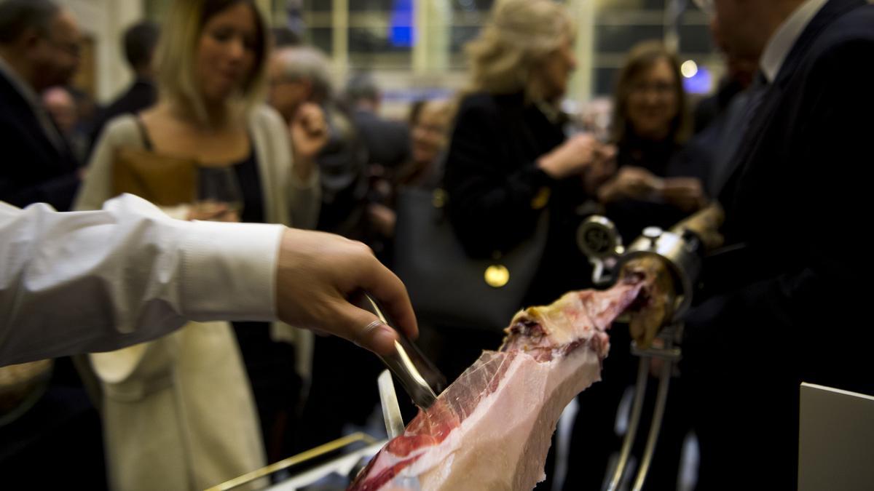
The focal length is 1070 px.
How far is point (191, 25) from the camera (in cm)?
209.2
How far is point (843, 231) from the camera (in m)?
1.419
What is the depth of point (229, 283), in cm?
122.5
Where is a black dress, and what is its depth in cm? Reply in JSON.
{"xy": [263, 348], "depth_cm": 207.0}
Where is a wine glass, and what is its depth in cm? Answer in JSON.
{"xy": [218, 195], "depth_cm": 202.8}
